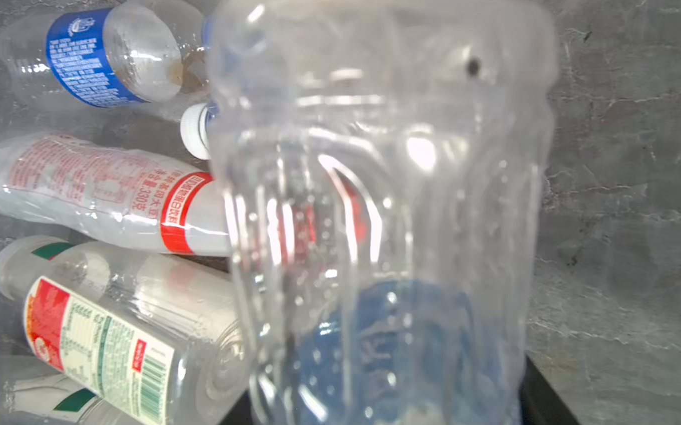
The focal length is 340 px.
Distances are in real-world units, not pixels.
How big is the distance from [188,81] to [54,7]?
181 mm

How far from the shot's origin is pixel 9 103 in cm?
33.7

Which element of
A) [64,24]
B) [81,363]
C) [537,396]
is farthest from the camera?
[64,24]

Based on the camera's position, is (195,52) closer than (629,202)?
No

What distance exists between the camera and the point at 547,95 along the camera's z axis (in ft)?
0.538

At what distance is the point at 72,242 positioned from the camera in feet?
1.006

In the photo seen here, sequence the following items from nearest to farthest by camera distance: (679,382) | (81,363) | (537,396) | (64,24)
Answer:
(537,396) → (679,382) → (81,363) → (64,24)

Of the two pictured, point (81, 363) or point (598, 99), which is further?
point (81, 363)

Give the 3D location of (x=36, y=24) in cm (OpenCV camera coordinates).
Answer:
(-18.1, -10.9, 22.7)

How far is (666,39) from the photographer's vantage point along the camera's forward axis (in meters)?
0.140

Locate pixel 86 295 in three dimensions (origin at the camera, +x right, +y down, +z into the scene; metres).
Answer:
(-0.125, 0.037, 0.202)

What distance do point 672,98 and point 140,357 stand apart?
28.0cm

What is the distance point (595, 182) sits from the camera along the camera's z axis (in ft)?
0.514

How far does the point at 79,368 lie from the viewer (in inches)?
7.91

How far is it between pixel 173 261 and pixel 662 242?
263 mm

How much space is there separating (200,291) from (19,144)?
0.477 feet

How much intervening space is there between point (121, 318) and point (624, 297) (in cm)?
24.5

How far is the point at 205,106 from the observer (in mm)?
198

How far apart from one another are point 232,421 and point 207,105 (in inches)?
6.44

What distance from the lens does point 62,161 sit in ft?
0.736

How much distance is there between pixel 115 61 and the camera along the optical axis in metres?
0.211

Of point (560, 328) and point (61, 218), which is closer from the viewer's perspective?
point (560, 328)

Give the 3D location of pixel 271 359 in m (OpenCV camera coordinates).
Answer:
(-0.015, 0.031, 0.086)
